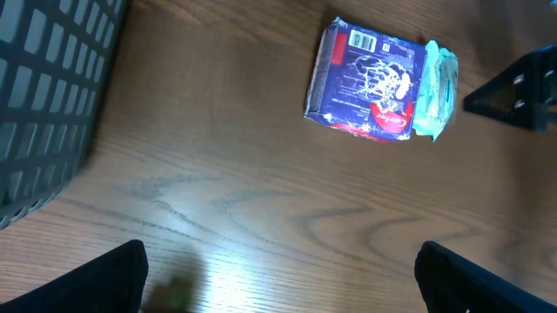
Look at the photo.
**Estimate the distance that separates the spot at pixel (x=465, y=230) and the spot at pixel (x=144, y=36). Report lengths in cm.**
~53.3 cm

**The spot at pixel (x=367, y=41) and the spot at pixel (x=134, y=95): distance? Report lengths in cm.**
~28.6 cm

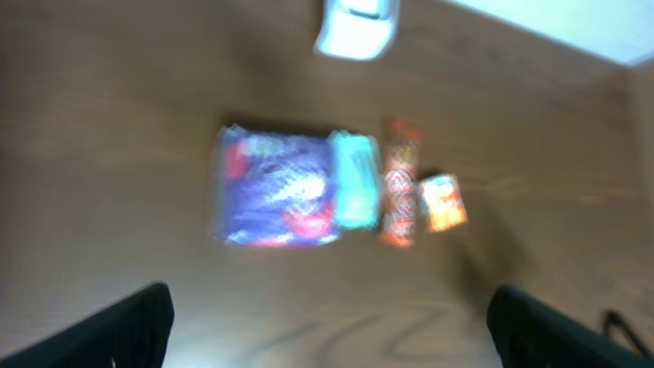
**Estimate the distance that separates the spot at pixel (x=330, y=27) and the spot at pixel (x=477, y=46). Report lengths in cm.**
~33.9 cm

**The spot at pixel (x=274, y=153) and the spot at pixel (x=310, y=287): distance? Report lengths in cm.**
~17.5 cm

